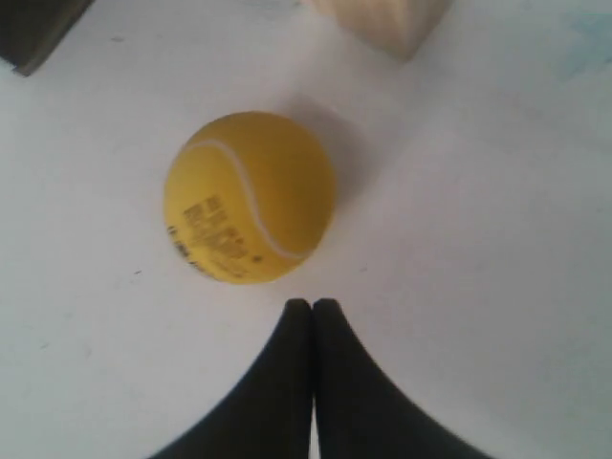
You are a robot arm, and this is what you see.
Find how much deeper pixel (141, 382) is than pixel (302, 320) in this image.
[A] 0.094 m
[B] 0.183 m

A

How much is the distance from pixel (141, 382) to pixel (200, 102)?
[A] 0.126 m
[B] 0.211 m

A

Quick one: depth of pixel (176, 317)?
[A] 0.199 m
[B] 0.126 m

A

Would pixel (200, 102) be more than 0.4 m from the camera in this shot?
[A] Yes
[B] No

B

What's the distance between pixel (176, 317) and pixel (381, 273)?
[A] 0.303 m
[B] 0.163 m
[C] 0.088 m
[D] 0.563 m

C

What's the depth of pixel (403, 111) in this frame?
[A] 0.136 m
[B] 0.200 m

B

From this vantage point, how far off is pixel (469, 71)?
[A] 0.096 m
[B] 0.199 m
[C] 0.861 m
[D] 0.414 m

B

